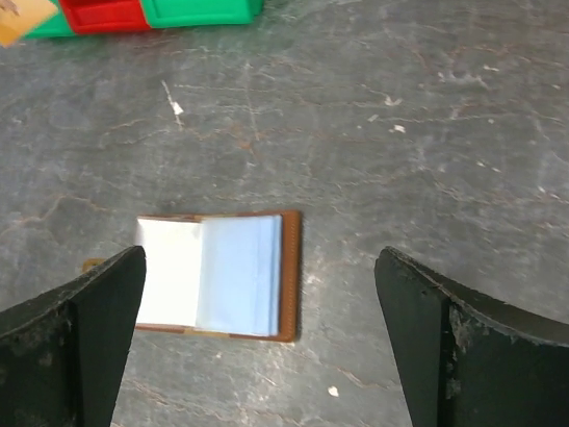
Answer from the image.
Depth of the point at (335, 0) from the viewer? 367 millimetres.
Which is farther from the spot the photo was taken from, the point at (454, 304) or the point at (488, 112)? The point at (488, 112).
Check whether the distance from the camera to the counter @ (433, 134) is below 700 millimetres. Yes.
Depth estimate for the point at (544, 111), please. 285 millimetres.
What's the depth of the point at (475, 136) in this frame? 298 millimetres.
